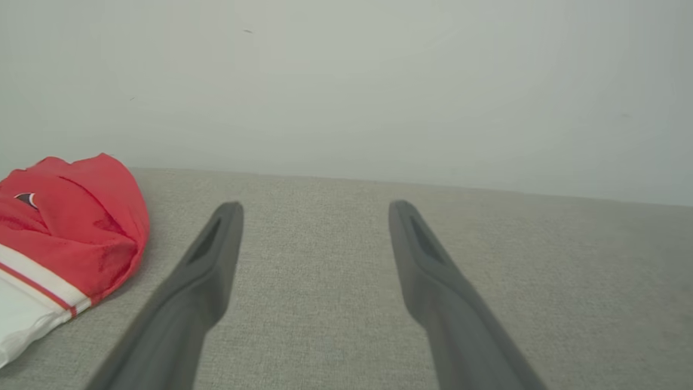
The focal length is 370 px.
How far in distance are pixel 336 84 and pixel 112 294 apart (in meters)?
0.46

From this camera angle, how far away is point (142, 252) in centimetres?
28.5

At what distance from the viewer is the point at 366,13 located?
56.0cm

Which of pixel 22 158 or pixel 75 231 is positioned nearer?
pixel 75 231

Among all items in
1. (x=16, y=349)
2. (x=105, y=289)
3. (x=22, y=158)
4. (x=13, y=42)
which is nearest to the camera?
(x=16, y=349)

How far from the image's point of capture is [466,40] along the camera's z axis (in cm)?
58.1

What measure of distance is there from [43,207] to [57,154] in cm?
49.0

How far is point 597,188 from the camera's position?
2.324ft

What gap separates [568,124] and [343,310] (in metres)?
0.58

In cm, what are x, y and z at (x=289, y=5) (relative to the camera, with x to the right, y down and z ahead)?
(-8.9, -29.0, 55.2)

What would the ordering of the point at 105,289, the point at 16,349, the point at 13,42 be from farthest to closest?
1. the point at 13,42
2. the point at 105,289
3. the point at 16,349

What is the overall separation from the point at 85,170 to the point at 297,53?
1.172 feet

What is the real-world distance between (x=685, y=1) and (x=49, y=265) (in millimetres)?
874

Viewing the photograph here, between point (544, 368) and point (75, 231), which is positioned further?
point (75, 231)

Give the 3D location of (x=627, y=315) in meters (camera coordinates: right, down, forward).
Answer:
(0.219, 0.094, 0.292)

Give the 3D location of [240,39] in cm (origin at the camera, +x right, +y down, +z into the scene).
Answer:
(-16.9, -24.8, 57.2)

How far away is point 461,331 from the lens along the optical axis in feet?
0.22

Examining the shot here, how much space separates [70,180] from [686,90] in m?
0.90

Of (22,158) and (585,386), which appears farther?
(22,158)

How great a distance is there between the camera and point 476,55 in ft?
1.94

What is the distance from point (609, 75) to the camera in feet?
2.00

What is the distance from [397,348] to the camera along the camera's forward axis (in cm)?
24.9

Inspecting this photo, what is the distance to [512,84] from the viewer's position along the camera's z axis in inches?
24.20
